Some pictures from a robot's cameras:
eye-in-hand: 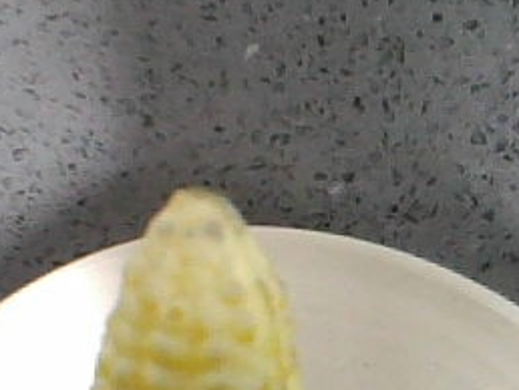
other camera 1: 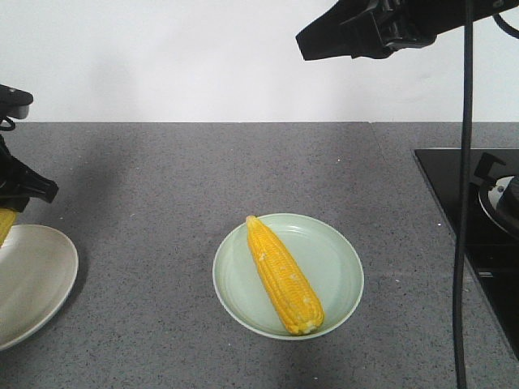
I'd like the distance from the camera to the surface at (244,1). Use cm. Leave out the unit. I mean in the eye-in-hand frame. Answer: 22.7
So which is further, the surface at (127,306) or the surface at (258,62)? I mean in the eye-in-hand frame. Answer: surface at (258,62)
